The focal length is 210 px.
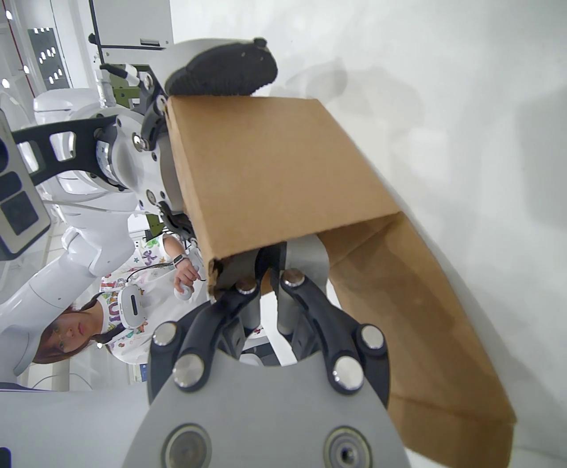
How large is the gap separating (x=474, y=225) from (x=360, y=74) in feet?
0.25

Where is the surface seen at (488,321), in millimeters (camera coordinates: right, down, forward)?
(76, 35, 69)

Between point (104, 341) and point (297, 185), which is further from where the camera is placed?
point (104, 341)

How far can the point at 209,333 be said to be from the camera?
0.216 ft

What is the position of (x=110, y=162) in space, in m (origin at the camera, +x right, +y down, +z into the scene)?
(-0.127, -0.046, 0.156)

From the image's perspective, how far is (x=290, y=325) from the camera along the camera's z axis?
0.284 ft

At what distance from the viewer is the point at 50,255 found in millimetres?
4129

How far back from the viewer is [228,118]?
9.6cm

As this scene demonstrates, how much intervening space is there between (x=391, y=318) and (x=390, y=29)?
0.13 m

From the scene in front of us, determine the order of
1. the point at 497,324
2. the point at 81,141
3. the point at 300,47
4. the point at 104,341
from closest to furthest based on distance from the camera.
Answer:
1. the point at 497,324
2. the point at 300,47
3. the point at 81,141
4. the point at 104,341

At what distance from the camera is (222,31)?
201 mm

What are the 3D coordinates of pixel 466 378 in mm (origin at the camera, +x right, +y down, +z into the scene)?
(78, 65, 78)

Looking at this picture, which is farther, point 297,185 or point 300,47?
point 300,47

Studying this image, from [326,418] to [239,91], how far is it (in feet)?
0.44

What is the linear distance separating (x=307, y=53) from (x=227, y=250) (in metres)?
0.12

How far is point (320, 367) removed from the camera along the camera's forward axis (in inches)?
2.34

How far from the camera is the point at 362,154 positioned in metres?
0.10

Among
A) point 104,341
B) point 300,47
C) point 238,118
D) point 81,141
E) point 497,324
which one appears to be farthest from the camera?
point 104,341

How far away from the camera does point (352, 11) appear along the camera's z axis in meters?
0.08

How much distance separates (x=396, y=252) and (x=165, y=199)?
14.6 cm

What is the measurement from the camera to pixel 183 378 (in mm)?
53

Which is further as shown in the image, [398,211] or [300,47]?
[300,47]

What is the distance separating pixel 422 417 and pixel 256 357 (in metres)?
0.48
